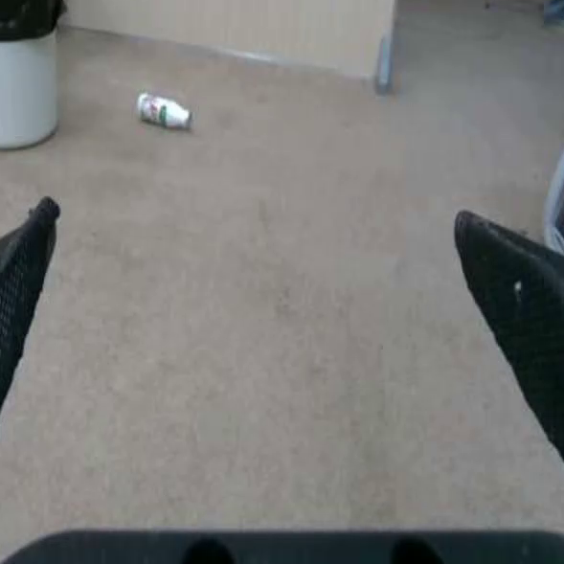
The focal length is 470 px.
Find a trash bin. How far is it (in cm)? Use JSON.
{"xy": [3, 58], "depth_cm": 92.8}
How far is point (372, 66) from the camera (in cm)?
164.1
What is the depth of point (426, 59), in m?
1.912
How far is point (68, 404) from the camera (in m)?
0.551
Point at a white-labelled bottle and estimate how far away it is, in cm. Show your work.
Position in the image: (163, 110)
Endpoints: (136, 105), (191, 119)
Size in pixels = √((191 - 136)² + (119 - 105)²) = 57 px
Physical size ≈ 14.4 cm
Distance = focal length × physical size / size in pixels = 470 × 14.4 / 57 = 118.7 cm
